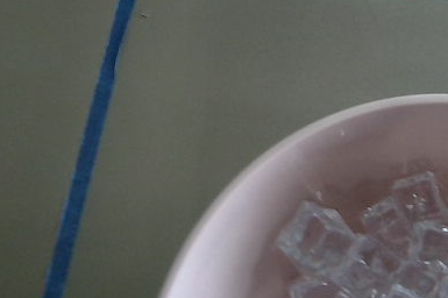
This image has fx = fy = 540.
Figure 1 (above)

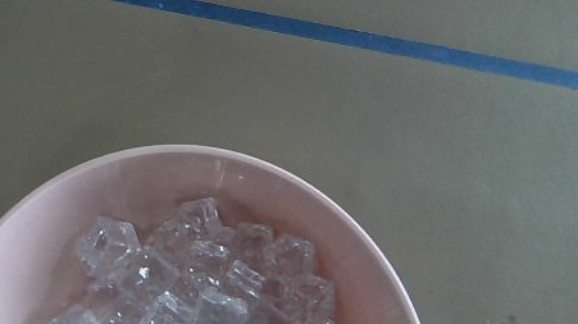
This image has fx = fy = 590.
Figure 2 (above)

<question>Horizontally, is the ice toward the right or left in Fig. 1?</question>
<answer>right</answer>
